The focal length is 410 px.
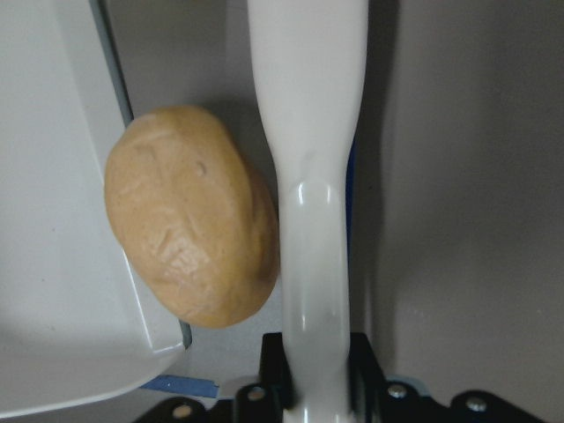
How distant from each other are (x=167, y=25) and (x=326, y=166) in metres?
0.11

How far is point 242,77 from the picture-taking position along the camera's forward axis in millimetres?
184

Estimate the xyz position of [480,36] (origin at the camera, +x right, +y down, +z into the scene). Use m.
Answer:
(0.080, -0.071, 0.166)

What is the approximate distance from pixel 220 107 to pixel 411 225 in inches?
3.99

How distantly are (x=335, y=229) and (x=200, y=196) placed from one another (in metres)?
0.05

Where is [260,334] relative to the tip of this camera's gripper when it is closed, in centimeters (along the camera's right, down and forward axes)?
(-2.3, 0.3, 4.2)

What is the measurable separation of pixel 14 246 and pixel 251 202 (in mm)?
153

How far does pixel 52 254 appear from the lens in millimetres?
215

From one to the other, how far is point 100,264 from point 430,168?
16.7cm

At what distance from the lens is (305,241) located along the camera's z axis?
136 mm

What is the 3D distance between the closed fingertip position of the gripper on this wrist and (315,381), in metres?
0.02

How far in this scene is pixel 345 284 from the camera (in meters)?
0.14

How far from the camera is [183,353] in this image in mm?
210

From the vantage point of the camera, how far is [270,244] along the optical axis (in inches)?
5.98

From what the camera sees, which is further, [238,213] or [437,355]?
[437,355]

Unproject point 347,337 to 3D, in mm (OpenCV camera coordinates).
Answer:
(22, 43, 140)

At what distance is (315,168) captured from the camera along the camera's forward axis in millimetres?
136

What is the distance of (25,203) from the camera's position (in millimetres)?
212

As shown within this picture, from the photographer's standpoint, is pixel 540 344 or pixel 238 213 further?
pixel 540 344

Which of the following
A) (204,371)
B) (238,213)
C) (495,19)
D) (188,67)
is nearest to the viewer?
(238,213)

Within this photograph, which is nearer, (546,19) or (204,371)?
(546,19)

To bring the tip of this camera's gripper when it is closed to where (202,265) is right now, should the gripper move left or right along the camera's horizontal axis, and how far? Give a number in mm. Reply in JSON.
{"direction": "left", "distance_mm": 40}

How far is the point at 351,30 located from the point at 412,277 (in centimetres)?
11.0

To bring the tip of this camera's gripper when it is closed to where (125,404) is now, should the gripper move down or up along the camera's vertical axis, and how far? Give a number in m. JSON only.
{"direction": "down", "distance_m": 0.047}

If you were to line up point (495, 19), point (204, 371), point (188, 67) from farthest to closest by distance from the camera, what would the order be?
point (204, 371), point (188, 67), point (495, 19)

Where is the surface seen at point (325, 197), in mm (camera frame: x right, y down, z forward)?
(14, -5, 137)

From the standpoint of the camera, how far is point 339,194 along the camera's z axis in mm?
139
